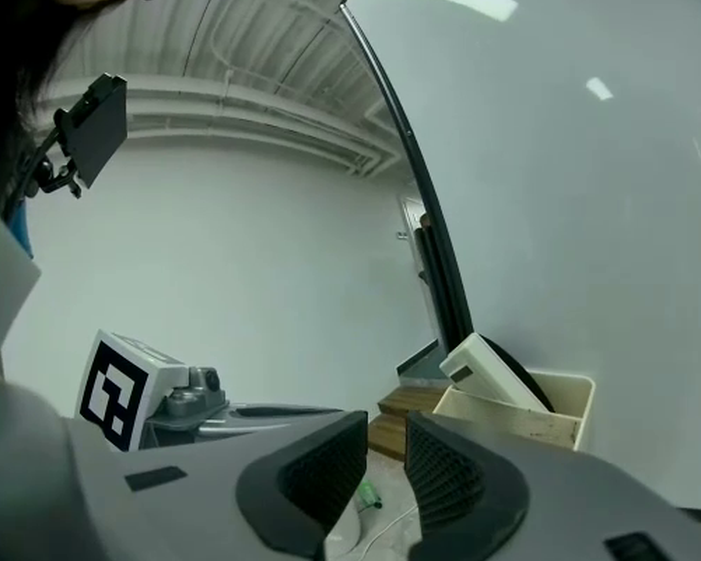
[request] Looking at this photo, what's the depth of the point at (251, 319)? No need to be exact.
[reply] The point at (251, 319) is at a depth of 1.3 m.
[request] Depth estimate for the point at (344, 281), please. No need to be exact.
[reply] Seen from the camera, the point at (344, 281) lies at a depth of 1.8 m.
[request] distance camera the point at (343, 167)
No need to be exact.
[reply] The range from the camera to the point at (343, 167) is 2.2 m.
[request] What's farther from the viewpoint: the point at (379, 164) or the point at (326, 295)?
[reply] Of the point at (379, 164) and the point at (326, 295), the one sitting further away is the point at (379, 164).
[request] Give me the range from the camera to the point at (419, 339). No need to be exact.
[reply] The camera sees the point at (419, 339) at a depth of 2.2 m.
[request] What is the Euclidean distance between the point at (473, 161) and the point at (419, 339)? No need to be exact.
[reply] Going straight from the point at (473, 161) to the point at (419, 339) covers 2.3 m.
